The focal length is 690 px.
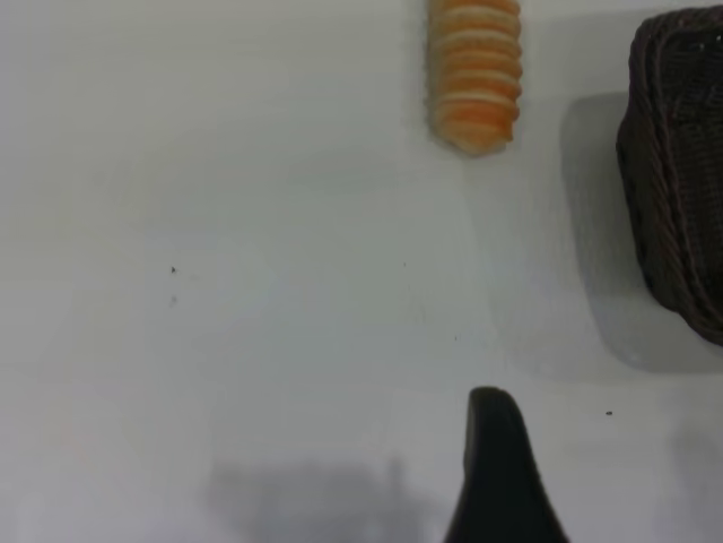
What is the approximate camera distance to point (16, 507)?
1.386 feet

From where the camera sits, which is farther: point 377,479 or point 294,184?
point 294,184

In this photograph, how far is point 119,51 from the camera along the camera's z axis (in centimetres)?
50.8

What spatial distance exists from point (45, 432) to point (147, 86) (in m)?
0.247

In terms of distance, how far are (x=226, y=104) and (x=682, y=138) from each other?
12.87 inches

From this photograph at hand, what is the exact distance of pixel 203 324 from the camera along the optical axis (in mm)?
457

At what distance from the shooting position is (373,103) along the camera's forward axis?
0.506 m

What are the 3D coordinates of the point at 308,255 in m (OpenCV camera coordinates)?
(-0.041, -0.017, 0.473)

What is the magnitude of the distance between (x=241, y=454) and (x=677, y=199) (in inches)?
11.88

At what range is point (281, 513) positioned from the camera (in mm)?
428

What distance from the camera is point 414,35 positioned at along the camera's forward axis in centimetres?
52.3

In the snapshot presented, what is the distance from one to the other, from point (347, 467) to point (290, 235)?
0.521ft

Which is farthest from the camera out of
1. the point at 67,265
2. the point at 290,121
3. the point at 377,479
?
the point at 290,121

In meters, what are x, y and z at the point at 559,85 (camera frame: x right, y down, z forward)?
(0.141, -0.144, 0.517)

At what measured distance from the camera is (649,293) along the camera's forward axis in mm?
476

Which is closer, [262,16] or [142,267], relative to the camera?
[142,267]

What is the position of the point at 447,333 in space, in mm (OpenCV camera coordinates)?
(53, 36, 462)

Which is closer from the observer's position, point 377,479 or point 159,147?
point 377,479

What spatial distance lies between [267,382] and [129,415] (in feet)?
0.287

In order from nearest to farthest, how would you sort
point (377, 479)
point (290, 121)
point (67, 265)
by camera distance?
1. point (377, 479)
2. point (67, 265)
3. point (290, 121)

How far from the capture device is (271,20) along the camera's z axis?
1.708 feet

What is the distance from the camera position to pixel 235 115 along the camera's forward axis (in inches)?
19.61

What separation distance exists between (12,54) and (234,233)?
212 mm
